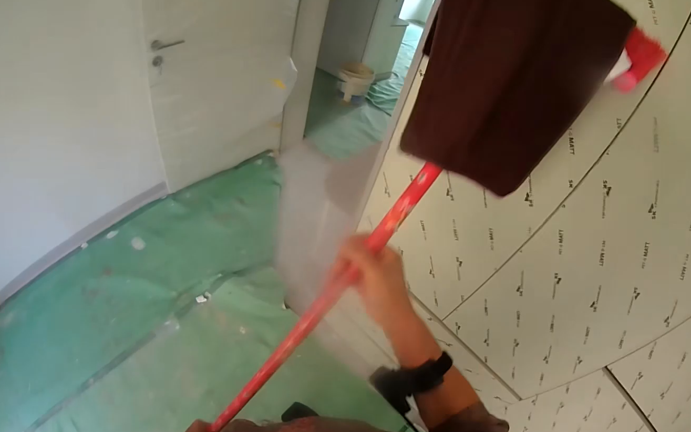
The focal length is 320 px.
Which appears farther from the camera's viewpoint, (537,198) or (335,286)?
(537,198)

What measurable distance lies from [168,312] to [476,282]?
1.402m

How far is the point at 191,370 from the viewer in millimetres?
1236

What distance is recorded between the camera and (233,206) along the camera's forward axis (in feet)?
6.032

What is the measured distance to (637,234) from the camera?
1.249ft

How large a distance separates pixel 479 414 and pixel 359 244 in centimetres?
27.1

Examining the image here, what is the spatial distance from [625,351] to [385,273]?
595mm

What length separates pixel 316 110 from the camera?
8.664 feet

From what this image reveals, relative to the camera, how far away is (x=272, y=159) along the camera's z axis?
2.227 metres

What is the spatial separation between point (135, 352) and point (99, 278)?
47.7 cm

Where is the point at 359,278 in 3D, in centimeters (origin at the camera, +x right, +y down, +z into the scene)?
(1.7, 7.7, 39.4)

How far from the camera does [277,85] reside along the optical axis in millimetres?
1691

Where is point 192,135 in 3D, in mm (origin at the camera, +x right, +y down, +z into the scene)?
(-812, -444, 1552)

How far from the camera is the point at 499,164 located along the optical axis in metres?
0.397

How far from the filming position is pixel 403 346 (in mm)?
372

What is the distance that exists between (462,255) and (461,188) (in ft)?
0.552

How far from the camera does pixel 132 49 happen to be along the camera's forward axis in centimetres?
103.7

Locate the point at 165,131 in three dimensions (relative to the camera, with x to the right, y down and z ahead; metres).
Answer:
(-0.903, -0.445, 1.417)

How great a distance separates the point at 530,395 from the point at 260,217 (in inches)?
63.32
